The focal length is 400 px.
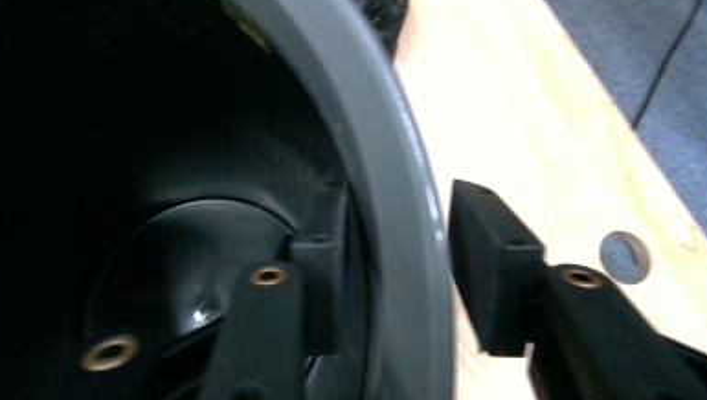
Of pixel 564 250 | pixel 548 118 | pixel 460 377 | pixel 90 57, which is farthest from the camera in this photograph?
pixel 548 118

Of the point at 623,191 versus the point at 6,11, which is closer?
the point at 6,11

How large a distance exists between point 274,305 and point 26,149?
180mm

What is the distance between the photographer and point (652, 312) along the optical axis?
0.355 metres

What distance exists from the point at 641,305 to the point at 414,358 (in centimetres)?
37.5

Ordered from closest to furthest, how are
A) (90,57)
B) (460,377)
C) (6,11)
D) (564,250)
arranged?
1. (6,11)
2. (90,57)
3. (460,377)
4. (564,250)

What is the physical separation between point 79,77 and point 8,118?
0.033m

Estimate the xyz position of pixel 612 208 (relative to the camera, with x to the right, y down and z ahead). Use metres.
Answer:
(0.250, 0.008, 0.380)

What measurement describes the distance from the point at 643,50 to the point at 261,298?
149.0 centimetres

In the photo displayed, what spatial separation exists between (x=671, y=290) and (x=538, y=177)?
156mm

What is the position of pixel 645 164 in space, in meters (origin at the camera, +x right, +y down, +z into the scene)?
(0.294, -0.036, 0.395)

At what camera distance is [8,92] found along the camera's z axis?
0.161 meters

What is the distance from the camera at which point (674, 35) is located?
1192 mm

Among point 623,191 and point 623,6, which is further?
point 623,6

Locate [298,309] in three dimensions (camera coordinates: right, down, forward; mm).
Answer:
(-9, 17, 63)

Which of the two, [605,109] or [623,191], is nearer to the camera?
[623,191]

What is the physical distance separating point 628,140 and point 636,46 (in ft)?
3.405

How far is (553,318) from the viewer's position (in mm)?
66

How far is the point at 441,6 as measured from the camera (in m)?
0.434

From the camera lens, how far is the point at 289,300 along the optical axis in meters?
0.065

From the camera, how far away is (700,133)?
1.101 meters

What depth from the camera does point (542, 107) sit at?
406 millimetres

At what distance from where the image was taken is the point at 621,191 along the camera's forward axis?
38.5 cm
